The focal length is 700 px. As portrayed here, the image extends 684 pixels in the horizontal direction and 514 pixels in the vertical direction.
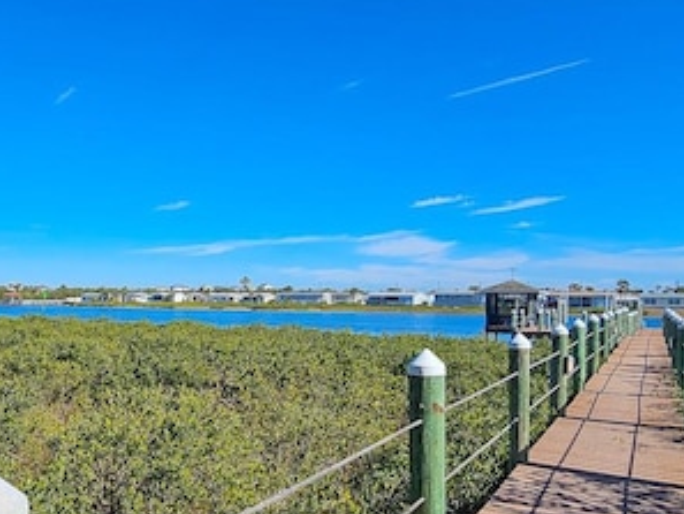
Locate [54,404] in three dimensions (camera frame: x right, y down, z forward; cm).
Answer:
(-506, 261, 1142)

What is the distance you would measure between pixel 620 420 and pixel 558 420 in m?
0.67

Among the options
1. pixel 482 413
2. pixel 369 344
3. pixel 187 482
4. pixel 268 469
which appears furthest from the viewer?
pixel 369 344

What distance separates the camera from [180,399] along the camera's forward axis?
9606mm

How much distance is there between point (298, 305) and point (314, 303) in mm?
2322

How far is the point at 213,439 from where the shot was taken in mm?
7509

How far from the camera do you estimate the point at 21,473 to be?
660cm

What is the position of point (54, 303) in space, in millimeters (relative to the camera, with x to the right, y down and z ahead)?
(-26133, 4254, 59344)

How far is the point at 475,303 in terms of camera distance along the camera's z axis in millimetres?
69563

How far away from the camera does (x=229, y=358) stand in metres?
15.5

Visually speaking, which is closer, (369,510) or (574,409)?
(369,510)

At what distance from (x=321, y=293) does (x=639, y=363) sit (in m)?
59.9

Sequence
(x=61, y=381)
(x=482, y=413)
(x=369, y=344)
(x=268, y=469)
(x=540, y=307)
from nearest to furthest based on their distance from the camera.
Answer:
1. (x=268, y=469)
2. (x=482, y=413)
3. (x=61, y=381)
4. (x=369, y=344)
5. (x=540, y=307)

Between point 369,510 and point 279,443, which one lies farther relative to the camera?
point 279,443

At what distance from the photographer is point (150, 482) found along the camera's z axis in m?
6.28

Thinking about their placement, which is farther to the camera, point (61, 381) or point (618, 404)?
point (61, 381)

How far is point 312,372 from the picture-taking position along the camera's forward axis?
13959mm

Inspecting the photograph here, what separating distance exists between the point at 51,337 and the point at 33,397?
8309 millimetres

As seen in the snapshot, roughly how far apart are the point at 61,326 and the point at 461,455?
19.1m

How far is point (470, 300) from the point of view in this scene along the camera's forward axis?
69.2 meters

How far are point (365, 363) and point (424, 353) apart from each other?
39.2 feet

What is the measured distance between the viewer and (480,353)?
57.2 feet

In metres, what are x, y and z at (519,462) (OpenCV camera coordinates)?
(1.54, 1.88, 6.58)
